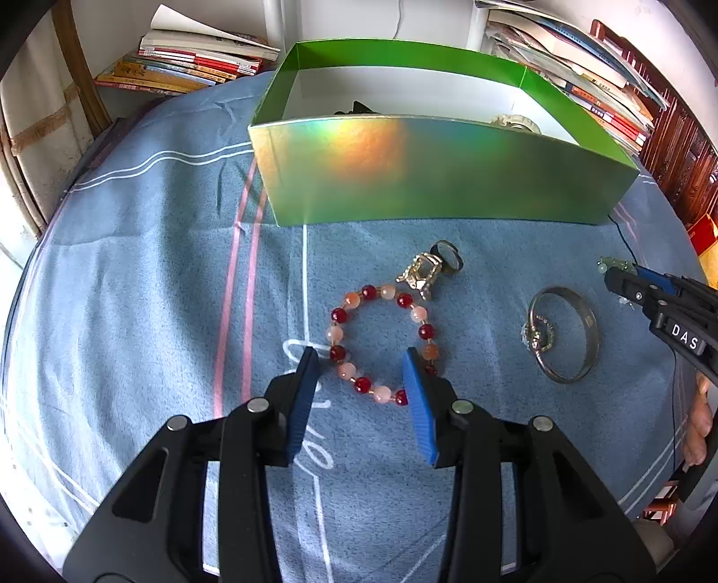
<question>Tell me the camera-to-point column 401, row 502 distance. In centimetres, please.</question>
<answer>Around 9.5 cm</answer>
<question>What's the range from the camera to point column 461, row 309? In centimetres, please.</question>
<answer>Around 14.3 cm</answer>
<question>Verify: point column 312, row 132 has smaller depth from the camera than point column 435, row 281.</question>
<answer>Yes</answer>
